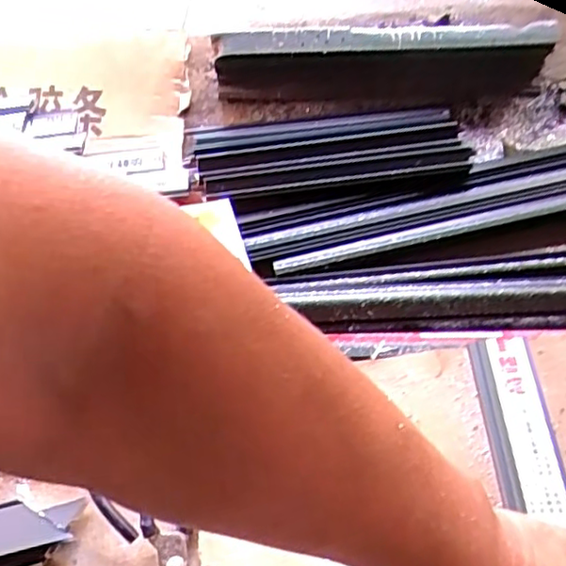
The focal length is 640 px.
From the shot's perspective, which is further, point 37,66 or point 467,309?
point 37,66

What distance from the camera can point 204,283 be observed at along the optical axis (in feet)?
0.60

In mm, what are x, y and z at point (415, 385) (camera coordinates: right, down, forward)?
(108, 83, 517)

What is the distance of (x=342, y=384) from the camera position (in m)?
0.23

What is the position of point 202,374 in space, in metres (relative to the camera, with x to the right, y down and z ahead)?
(-0.023, 0.026, 0.184)

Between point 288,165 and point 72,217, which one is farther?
point 288,165

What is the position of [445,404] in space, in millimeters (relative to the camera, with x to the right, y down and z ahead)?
(130, 97, 510)

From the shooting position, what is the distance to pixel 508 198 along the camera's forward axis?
640 millimetres

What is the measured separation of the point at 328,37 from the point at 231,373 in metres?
0.58

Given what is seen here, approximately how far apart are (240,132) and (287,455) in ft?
1.77

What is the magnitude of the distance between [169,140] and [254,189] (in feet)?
0.56

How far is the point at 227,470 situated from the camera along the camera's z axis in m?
0.21

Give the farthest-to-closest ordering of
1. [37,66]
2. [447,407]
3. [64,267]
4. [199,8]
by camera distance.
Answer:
[199,8] → [37,66] → [447,407] → [64,267]

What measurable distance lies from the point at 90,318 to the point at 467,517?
7.84 inches

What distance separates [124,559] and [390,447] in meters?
0.32

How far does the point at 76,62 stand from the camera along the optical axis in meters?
0.75

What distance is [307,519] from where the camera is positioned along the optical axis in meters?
0.24

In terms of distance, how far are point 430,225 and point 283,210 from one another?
0.15m

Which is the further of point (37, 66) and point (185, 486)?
point (37, 66)

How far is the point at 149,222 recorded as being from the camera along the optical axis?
0.577ft

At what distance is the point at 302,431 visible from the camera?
212mm

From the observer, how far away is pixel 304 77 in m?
0.71

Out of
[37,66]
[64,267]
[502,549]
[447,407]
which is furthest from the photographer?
[37,66]
